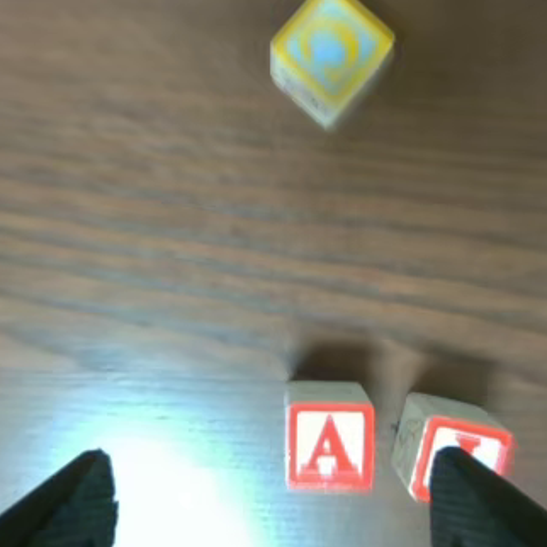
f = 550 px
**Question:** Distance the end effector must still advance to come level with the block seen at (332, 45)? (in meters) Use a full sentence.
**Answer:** The forward distance from the fingertips along the gripper's pointing direction to the block seen at (332, 45) is 0.122 meters.

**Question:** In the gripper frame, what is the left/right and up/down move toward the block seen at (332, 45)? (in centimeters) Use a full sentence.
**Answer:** To center the block seen at (332, 45) on the tool axis, the gripper moves 2.1 centimeters right and 6.9 centimeters up.

